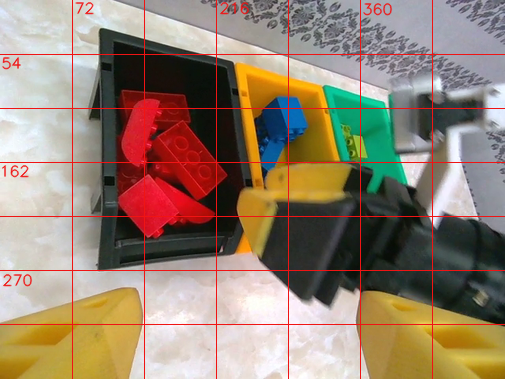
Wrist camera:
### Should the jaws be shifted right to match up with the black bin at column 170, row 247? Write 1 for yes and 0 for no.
0

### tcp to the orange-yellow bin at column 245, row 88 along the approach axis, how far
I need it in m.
0.241 meters

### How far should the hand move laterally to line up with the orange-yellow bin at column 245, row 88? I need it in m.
0.004 meters to the left

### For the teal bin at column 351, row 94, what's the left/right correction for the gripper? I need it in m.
0.128 meters to the right

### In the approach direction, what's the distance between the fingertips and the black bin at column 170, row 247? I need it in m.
0.142 meters

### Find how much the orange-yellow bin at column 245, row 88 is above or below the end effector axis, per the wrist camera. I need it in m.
0.030 meters up

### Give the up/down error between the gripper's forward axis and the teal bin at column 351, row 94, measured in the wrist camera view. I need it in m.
0.012 meters up

